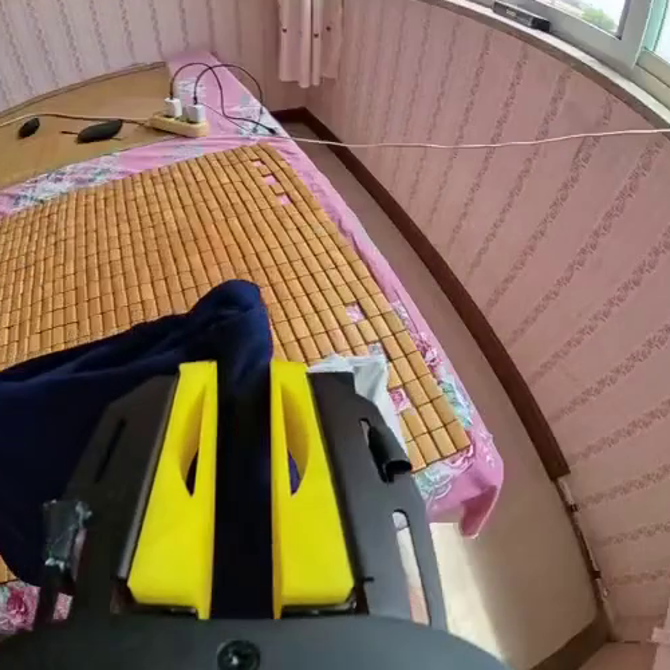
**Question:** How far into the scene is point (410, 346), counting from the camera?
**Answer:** 549 mm from the camera.

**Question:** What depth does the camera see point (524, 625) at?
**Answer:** Close to 791 mm.

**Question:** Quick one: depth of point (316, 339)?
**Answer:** 536 mm, roughly.

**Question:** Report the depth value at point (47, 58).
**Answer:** Around 1060 mm.

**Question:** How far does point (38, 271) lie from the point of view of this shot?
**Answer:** Roughly 555 mm from the viewpoint.

